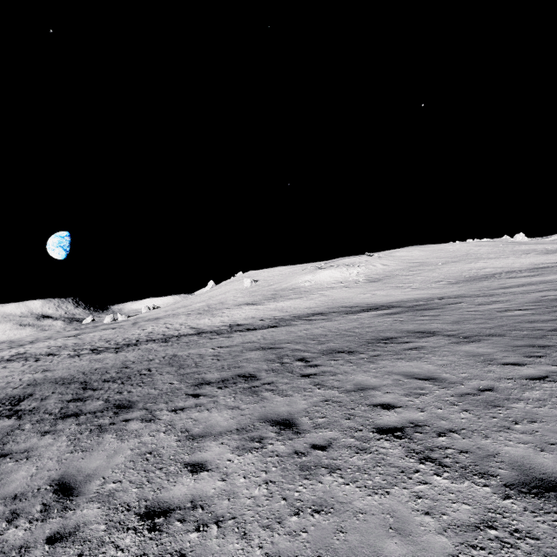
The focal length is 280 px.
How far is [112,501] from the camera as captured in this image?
4531 mm

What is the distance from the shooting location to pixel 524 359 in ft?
25.1

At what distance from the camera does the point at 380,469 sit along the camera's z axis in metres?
4.27

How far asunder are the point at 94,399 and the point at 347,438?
388 inches

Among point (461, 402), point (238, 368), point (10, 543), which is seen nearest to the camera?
point (10, 543)

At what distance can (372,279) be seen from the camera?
4506cm

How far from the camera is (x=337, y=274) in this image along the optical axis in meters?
51.1

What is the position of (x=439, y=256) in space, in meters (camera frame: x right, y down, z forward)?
(31.75, -4.39, 55.06)

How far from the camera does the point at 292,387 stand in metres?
8.34

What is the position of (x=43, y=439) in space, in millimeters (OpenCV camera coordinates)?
(-6270, 4316, 7445)

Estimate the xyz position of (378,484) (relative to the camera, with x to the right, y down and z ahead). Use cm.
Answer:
(142, 294, 398)

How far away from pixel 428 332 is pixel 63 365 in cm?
2351

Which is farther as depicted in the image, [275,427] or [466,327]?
[466,327]

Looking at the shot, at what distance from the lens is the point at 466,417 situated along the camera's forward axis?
209 inches

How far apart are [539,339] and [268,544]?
34.3ft

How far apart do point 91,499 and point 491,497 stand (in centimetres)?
599

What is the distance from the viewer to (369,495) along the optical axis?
150 inches

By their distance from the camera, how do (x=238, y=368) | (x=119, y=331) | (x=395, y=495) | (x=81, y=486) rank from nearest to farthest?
(x=395, y=495) → (x=81, y=486) → (x=238, y=368) → (x=119, y=331)

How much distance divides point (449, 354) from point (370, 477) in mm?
6475

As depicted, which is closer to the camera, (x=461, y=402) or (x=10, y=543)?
(x=10, y=543)

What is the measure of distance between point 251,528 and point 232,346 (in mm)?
13376

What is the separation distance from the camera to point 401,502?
3.60m

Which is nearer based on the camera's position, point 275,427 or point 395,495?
point 395,495
